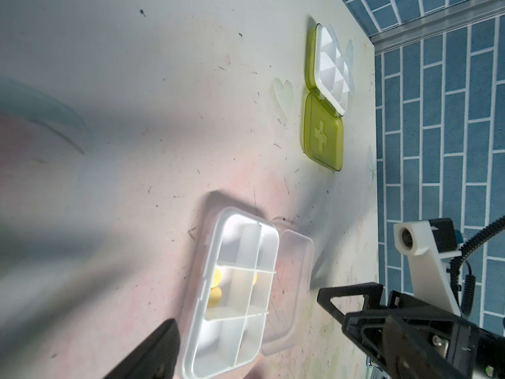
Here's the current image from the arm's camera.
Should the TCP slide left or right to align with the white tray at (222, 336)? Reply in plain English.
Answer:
Pretty sure it's left.
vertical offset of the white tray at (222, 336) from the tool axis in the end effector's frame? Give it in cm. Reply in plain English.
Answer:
Shift 7 centimetres down to line up.
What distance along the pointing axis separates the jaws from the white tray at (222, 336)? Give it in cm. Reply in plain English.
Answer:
It's 4 centimetres.
